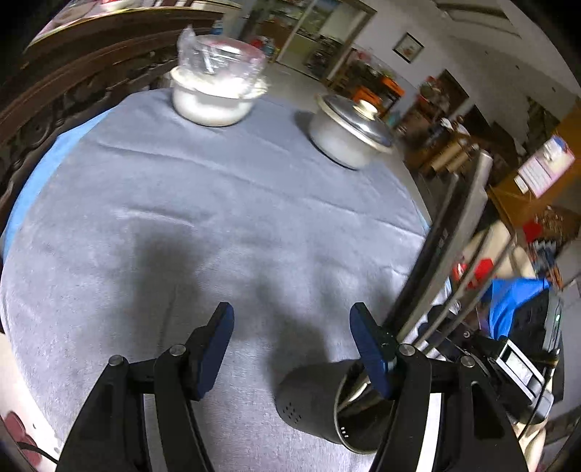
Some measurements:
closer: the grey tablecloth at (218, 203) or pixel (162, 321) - Pixel (162, 321)
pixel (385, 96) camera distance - 122.0 inches
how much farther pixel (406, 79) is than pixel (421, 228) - 100.4 inches
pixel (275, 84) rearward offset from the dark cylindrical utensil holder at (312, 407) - 87.1 inches
